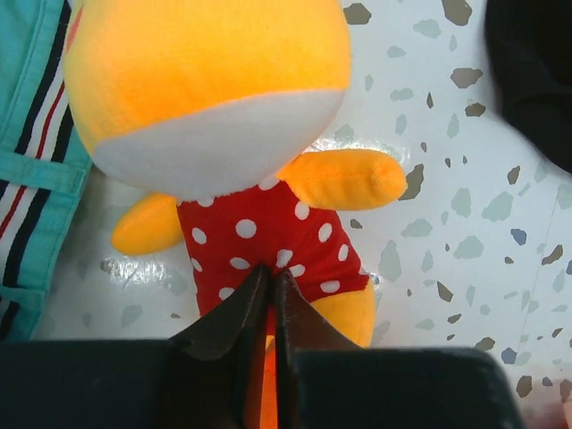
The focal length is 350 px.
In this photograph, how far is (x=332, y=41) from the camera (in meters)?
0.113

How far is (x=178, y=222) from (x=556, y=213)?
0.812 ft

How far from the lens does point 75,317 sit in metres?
0.187

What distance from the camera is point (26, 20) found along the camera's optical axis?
14.6cm

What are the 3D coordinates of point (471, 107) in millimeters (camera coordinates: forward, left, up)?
(210, -109, 67)

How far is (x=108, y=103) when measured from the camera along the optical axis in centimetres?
10.7

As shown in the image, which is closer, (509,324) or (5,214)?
(5,214)

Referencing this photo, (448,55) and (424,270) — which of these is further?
(424,270)

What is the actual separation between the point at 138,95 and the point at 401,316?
0.199m

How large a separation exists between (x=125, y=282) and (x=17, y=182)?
0.071 meters

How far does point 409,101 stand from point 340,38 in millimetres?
100

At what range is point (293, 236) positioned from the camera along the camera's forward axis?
139 millimetres

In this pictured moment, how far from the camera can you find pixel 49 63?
0.500ft

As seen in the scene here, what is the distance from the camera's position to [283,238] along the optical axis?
138 millimetres

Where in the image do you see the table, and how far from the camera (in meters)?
(447, 179), 0.216 meters

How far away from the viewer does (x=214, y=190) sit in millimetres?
135

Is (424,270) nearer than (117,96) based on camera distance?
No

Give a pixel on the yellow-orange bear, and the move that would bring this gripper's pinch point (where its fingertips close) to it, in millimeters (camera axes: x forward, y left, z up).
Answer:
[210,89], offset (-44, 16, 63)

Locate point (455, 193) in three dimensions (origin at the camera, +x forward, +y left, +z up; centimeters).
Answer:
(21.9, -10.3, 1.5)
